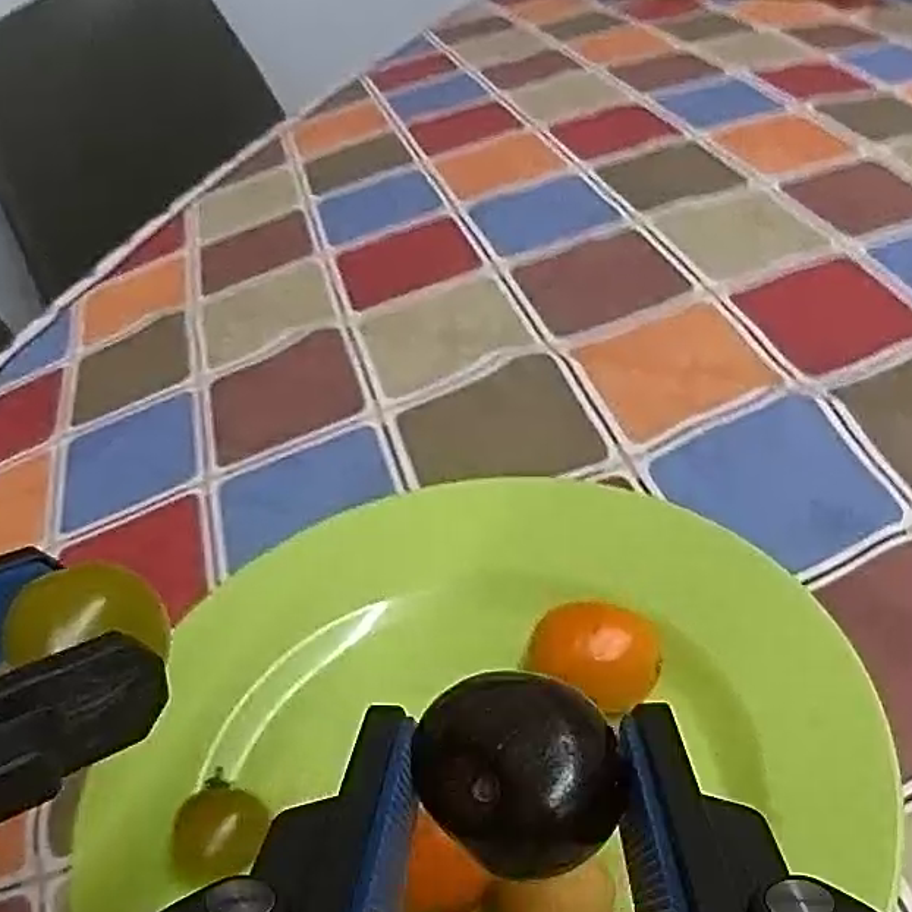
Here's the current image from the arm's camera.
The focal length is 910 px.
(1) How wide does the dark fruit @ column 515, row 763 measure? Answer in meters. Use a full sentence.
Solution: To fit around the dark fruit @ column 515, row 763, the fingers should spread 0.028 meters.
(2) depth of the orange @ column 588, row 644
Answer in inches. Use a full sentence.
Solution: The orange @ column 588, row 644 lies at roughly 9.1 inches from the camera.
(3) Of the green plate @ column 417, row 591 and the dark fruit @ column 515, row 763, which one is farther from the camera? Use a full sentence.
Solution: Of the dark fruit @ column 515, row 763 and the green plate @ column 417, row 591, the one sitting further away is the green plate.
